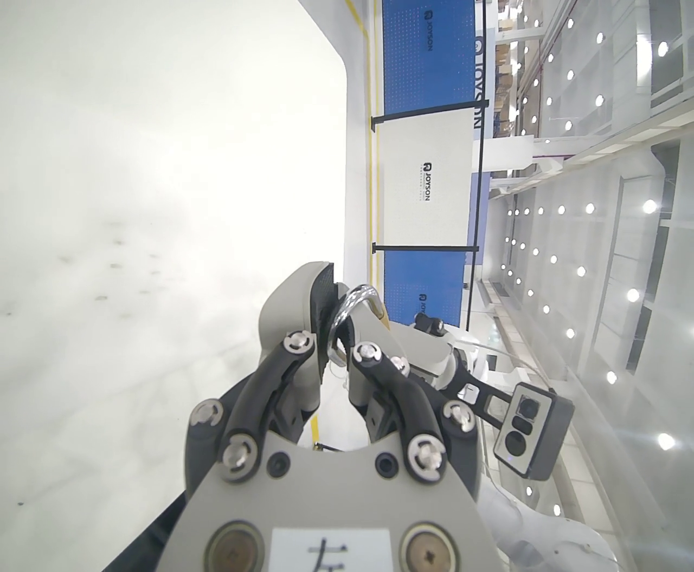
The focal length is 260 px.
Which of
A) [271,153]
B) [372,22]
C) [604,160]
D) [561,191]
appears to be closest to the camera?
[271,153]

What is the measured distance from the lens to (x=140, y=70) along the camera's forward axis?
182 mm

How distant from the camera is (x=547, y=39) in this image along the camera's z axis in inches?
240.56

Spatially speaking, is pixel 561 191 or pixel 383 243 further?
pixel 561 191

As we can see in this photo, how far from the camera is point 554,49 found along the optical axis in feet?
20.94

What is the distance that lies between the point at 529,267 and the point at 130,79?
34.592 feet

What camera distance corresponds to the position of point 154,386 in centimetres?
23.2

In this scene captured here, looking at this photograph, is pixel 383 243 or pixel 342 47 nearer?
pixel 342 47

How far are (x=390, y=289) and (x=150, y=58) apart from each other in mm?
3331

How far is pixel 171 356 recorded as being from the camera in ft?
0.80

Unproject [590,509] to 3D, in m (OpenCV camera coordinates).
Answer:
(4.606, 4.065, 4.100)

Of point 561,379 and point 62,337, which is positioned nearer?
point 62,337

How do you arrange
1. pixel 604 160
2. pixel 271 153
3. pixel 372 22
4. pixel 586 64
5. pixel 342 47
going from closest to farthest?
pixel 271 153 → pixel 342 47 → pixel 372 22 → pixel 586 64 → pixel 604 160

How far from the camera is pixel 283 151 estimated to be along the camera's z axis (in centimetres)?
36.3

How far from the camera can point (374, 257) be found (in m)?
3.38

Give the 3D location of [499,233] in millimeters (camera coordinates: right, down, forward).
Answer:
(5458, -1776, 8570)

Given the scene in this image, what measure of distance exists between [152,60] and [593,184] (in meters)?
9.52

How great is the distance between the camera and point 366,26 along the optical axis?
242.8 cm

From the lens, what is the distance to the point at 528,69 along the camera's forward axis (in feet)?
22.82

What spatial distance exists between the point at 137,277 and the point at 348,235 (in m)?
2.48

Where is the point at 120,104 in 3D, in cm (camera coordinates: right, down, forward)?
(-15.9, -13.2, 17.5)

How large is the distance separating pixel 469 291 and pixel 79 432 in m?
3.28

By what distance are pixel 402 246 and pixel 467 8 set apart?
7.736 feet
